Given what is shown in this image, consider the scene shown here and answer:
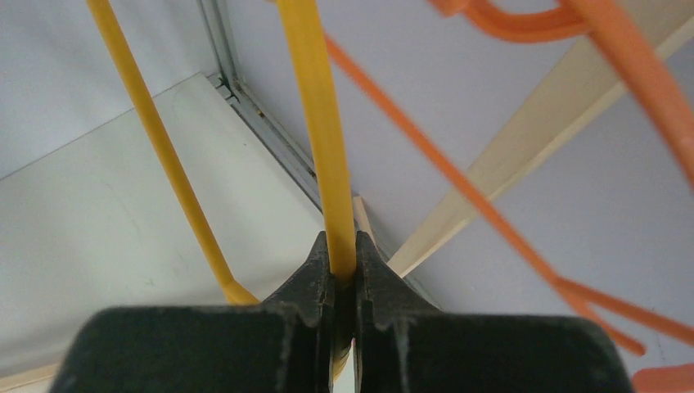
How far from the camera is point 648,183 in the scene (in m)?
0.19

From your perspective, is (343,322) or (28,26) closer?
(343,322)

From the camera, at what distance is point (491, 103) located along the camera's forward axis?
239 millimetres

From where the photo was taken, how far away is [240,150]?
22.34 inches

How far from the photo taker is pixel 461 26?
8.80 inches

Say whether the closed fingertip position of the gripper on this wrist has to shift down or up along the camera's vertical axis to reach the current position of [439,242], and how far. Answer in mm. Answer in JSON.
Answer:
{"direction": "down", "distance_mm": 22}

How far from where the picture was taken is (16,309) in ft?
1.48

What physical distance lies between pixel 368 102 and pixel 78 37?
14.91 inches

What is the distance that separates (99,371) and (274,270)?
0.49 metres

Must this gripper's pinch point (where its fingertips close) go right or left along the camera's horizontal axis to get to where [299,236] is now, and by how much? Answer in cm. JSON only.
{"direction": "left", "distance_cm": 7.5}

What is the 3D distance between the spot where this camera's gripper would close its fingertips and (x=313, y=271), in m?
0.05

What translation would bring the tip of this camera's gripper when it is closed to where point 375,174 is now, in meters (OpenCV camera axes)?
(0.034, -0.045, 0.307)

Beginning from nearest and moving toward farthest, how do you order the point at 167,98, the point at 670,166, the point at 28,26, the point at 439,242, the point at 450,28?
1. the point at 670,166
2. the point at 450,28
3. the point at 439,242
4. the point at 28,26
5. the point at 167,98

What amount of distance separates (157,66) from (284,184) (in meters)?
0.27

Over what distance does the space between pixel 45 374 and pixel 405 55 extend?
1.724 feet

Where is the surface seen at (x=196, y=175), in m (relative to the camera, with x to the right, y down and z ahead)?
(-0.238, -0.033, 0.543)

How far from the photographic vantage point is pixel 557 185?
0.786 ft

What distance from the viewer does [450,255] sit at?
428 millimetres

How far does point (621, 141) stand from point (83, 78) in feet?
1.97

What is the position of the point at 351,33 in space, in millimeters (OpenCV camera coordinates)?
(1, -147, 316)

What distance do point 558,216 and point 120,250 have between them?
0.53m

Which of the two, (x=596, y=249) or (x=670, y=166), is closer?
(x=670, y=166)

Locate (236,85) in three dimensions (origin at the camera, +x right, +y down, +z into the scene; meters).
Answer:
(-0.206, -0.202, 0.639)

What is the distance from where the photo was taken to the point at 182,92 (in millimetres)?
591

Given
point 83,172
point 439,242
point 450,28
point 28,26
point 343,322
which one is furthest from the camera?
point 83,172

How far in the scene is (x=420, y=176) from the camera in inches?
14.73

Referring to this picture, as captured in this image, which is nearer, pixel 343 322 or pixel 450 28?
pixel 343 322
